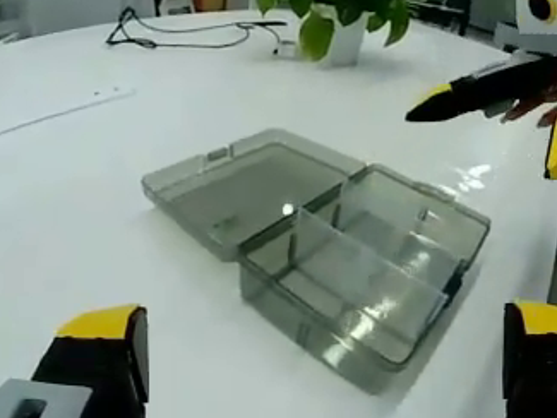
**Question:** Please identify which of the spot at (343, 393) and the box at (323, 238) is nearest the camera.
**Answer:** The spot at (343, 393).

